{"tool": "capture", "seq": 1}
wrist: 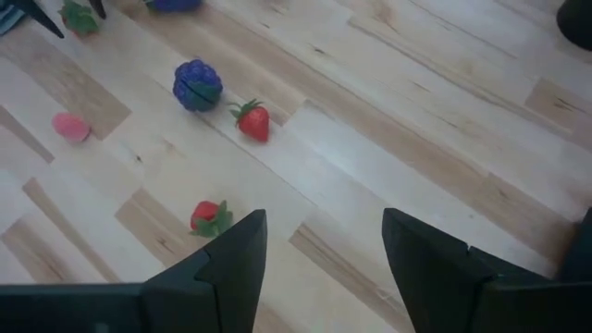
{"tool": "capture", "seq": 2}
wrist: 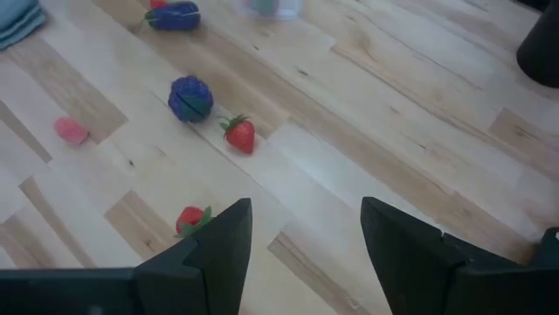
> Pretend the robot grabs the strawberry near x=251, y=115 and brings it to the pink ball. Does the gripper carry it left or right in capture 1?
left
